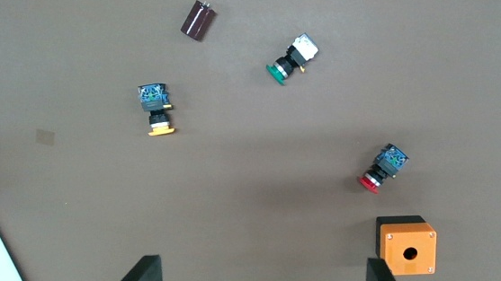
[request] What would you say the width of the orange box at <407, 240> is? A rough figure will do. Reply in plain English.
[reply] The orange box at <407, 240> is roughly 9 cm across.
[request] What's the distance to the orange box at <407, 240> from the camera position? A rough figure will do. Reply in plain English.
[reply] From the viewpoint of this photo, the orange box at <407, 240> is 52 cm away.
